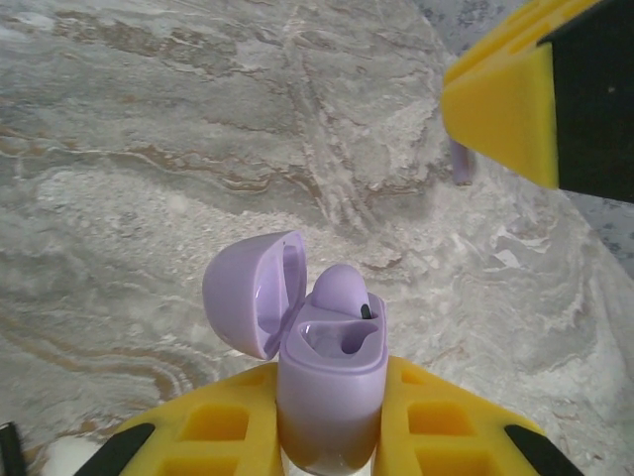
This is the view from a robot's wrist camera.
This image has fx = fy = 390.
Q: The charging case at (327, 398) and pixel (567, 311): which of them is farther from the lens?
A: pixel (567, 311)
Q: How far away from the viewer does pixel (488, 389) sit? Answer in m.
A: 0.280 m
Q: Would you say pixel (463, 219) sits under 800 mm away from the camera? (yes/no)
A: yes
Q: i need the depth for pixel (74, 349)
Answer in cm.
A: 16.3 cm
